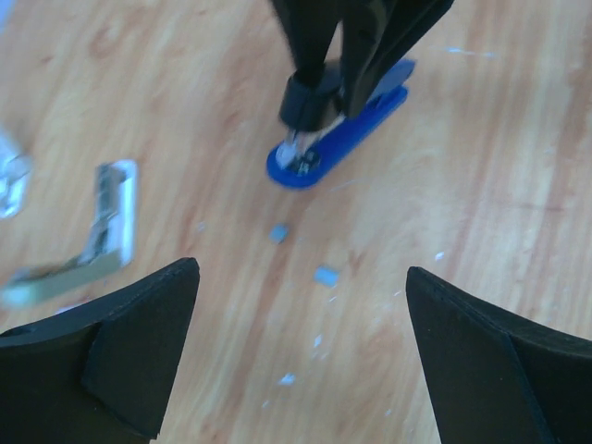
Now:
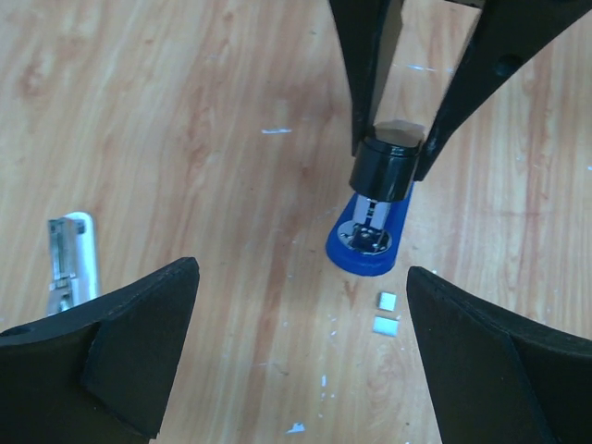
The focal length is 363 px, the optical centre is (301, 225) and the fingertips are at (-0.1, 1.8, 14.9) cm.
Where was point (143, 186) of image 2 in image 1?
[180, 144]
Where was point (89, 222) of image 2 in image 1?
[133, 170]
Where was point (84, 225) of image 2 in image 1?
[126, 174]
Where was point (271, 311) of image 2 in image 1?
[278, 271]
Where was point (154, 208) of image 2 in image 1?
[187, 165]
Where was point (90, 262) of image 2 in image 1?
[128, 206]
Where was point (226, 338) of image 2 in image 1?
[234, 291]
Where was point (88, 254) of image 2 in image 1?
[127, 200]
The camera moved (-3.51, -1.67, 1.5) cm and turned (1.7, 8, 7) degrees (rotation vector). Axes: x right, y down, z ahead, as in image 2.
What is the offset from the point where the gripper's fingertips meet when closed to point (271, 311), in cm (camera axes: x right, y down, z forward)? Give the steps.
Match in image 1: (278, 271)
Lens distortion: small
Corrected for the turn = (278, 271) rotated by (-1.7, -8, -7) degrees = (233, 289)
Shift in x = 233 - 271 = -38 px
Pixels from centre = 233 - 301 = -68 px
Depth = (focal length * move right - pixels from centre * move ahead) / shift = (363 * (-3.51) - (-68) * 1.5) / (-38) = (-1274.13 - (-102)) / (-38) = -1172.13 / (-38) = 30.8 cm
Right of the camera = (x - centre x) * depth / focal length = (271 - 301) * 30.8 / 363 = -2.5 cm
Down from the camera = (y - centre y) * depth / focal length = (311 - 225) * 30.8 / 363 = 7.3 cm
From the fingertips = (right, down, depth) - fingertips = (-2.5, 7.3, 30.8) - (-0.1, 1.8, 14.9) = (-2.4, 5.5, 15.9) cm
Would the fingertips close on that exact spot? no
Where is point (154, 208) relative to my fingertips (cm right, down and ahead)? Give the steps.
Match in image 1: (187, 165)
Lens distortion: small
Corrected for the turn = (187, 165) rotated by (-1.7, -8, -7) degrees = (123, 191)
Shift in x = 123 - 154 = -31 px
Pixels from centre = 123 - 301 = -178 px
Depth = (focal length * move right - pixels from centre * move ahead) / shift = (363 * (-3.51) - (-178) * 1.5) / (-31) = (-1274.13 - (-267)) / (-31) = -1007.13 / (-31) = 32.5 cm
Right of the camera = (x - centre x) * depth / focal length = (154 - 301) * 32.5 / 363 = -13.2 cm
Down from the camera = (y - centre y) * depth / focal length = (208 - 225) * 32.5 / 363 = -1.5 cm
From the fingertips = (right, down, depth) - fingertips = (-13.2, -1.5, 32.5) - (-0.1, 1.8, 14.9) = (-13.1, -3.3, 17.6) cm
Would the fingertips close on that exact spot? no
